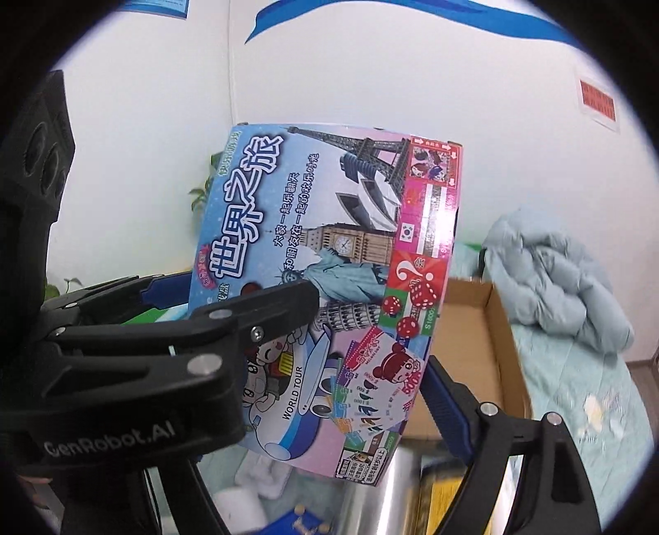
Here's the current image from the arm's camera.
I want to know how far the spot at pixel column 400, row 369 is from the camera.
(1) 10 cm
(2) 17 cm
(1)
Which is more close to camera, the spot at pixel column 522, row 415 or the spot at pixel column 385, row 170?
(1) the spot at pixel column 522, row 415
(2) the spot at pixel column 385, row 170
(2)
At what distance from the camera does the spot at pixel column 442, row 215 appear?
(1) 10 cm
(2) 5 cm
(1)
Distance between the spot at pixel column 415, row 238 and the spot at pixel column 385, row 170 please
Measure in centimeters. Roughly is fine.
4 cm
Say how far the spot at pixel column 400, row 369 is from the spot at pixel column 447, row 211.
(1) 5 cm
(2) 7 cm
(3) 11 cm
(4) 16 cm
(2)
